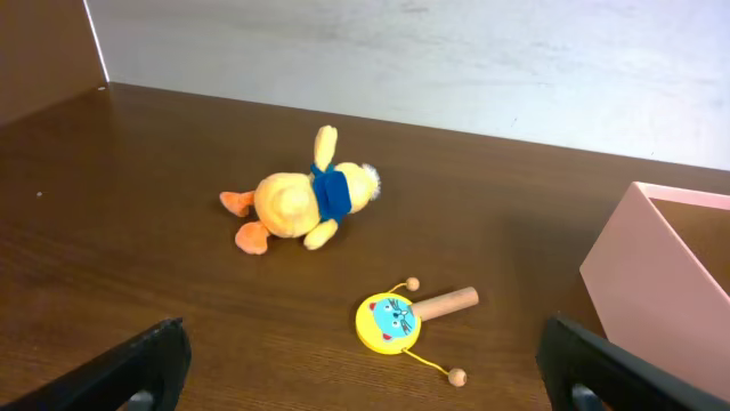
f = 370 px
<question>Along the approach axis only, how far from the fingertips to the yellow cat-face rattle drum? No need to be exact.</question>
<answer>0.15m more.</answer>
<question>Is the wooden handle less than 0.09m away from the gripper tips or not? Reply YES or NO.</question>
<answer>NO.</answer>
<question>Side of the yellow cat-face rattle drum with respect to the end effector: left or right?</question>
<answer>Right!</answer>
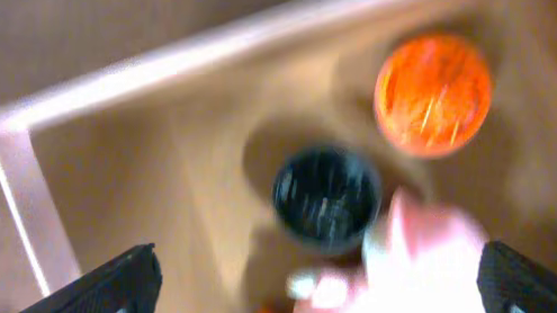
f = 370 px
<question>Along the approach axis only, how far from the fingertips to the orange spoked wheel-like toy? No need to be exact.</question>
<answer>0.08m more.</answer>
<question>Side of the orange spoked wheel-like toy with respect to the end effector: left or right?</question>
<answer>Right!</answer>
